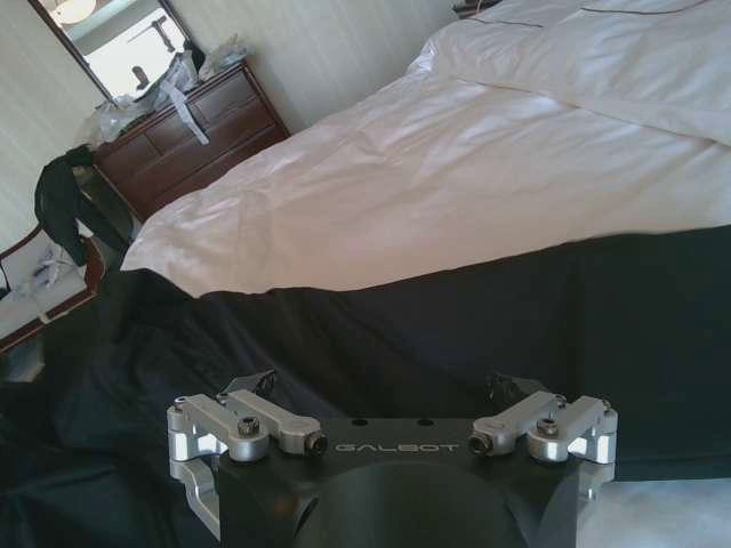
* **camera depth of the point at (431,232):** 59.3 centimeters
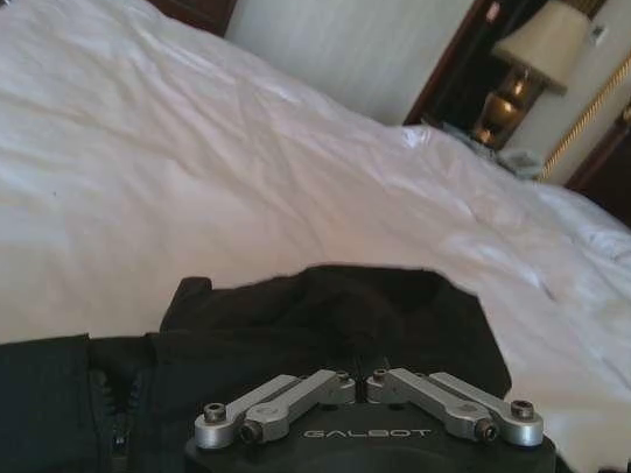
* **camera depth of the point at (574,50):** 217.7 centimeters
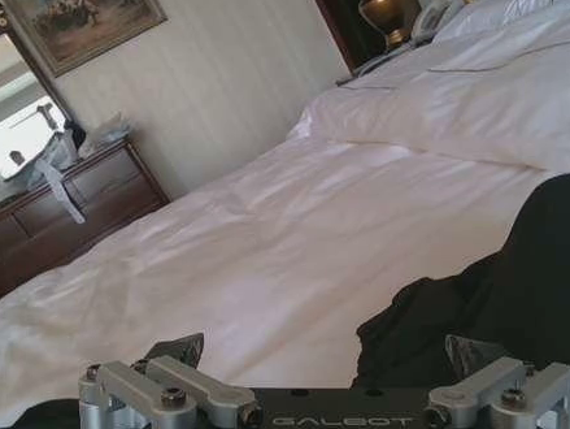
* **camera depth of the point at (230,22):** 346.6 centimeters
